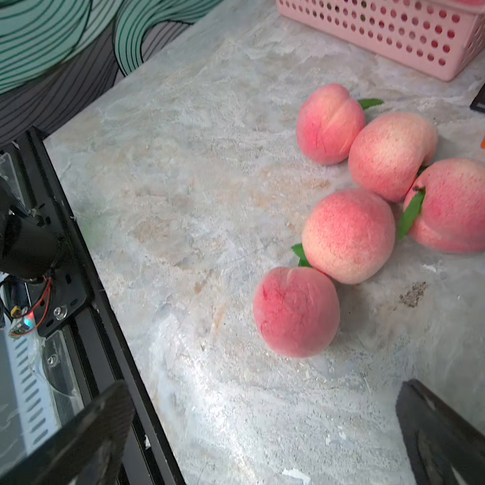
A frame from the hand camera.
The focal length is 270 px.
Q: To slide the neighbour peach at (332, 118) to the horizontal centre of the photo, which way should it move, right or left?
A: left
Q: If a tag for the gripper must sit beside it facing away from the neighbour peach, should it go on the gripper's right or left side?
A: left
